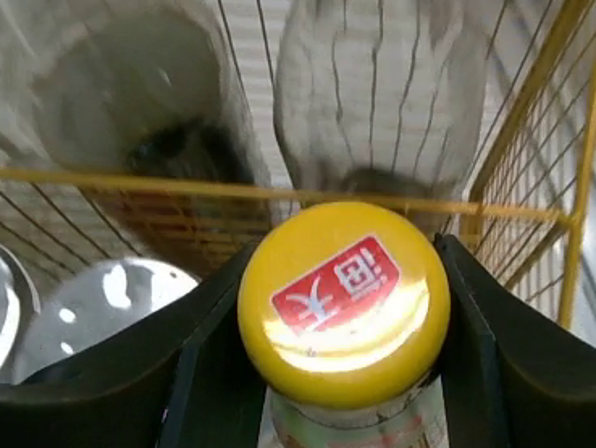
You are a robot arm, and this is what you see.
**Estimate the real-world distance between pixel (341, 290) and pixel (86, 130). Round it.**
About 11 cm.

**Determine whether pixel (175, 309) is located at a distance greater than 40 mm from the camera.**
Yes

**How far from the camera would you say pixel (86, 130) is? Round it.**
About 18 cm.

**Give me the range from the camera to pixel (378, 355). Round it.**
Pixel (378, 355) sits about 10 cm away.

